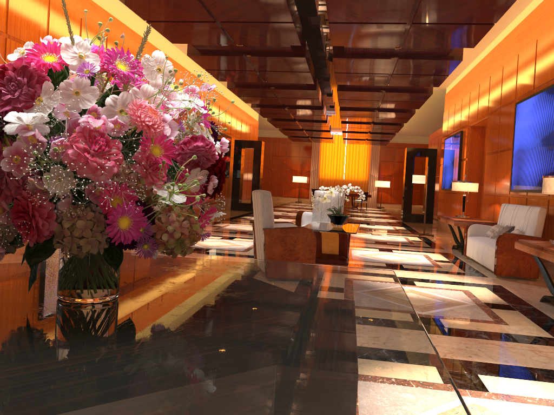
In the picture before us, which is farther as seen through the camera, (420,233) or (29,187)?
(420,233)

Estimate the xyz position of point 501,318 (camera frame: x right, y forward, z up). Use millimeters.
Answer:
(1941, 4139, -1121)

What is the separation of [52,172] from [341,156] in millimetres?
27212

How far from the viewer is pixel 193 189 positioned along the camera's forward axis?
43.5 inches

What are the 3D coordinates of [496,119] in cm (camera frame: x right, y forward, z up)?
(412, 900, 129)

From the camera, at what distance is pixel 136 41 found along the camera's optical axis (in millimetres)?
9385

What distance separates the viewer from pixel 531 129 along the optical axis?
7082 mm

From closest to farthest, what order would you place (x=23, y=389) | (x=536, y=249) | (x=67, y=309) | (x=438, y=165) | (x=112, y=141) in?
(x=23, y=389) < (x=112, y=141) < (x=67, y=309) < (x=536, y=249) < (x=438, y=165)

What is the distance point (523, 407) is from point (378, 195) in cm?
2553

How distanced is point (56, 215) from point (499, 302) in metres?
4.69

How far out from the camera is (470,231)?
7.72 metres

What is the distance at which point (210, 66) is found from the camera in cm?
950

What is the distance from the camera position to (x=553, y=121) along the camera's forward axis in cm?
632

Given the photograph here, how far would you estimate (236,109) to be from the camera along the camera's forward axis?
17.7 metres

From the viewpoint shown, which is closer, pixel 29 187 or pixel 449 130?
pixel 29 187

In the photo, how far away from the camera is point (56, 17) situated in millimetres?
6818

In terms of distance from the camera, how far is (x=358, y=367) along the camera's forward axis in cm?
82

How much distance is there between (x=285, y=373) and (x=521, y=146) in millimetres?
7730

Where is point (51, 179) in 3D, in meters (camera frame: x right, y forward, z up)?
(-0.43, 0.92, 0.02)

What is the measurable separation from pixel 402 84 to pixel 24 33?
23.1ft

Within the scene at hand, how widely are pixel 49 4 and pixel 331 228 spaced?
4.98 metres

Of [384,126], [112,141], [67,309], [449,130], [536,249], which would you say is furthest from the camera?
[384,126]
